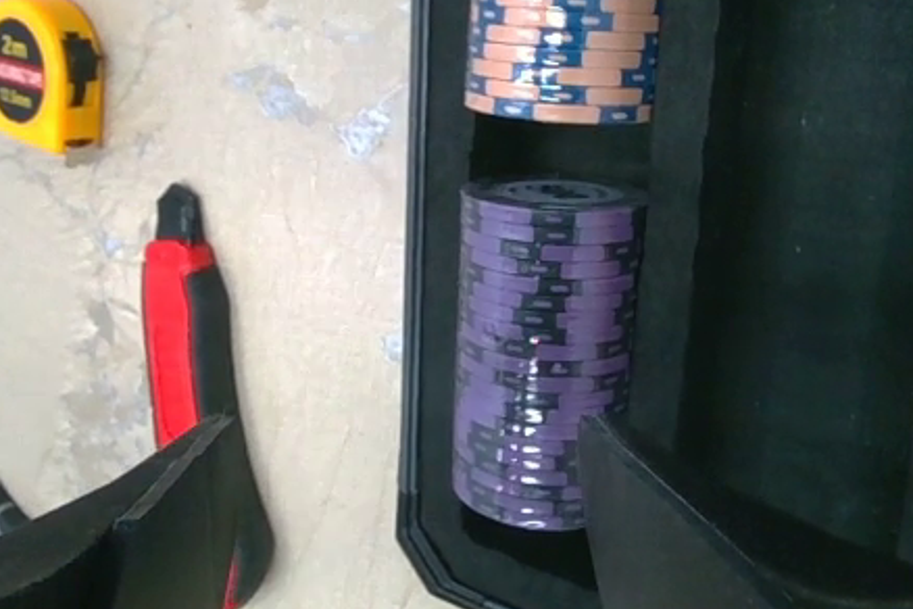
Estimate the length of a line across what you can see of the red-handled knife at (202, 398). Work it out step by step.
Actual span ≈ 3.2 cm
Edge pixels: (153, 408), (237, 392)
Span in pixels = √((237 - 153)² + (408 - 392)²) = 86 px
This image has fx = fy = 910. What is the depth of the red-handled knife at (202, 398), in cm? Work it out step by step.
Distance = focal length · actual span / span in pixels = 910 · 3.2 / 86 = 33.9 cm
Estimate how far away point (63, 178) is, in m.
0.374
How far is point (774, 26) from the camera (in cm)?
17.8
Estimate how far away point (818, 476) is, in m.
0.188
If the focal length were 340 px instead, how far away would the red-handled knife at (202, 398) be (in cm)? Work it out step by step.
Distance = focal length · actual span / span in pixels = 340 · 3.2 / 86 = 12.7 cm
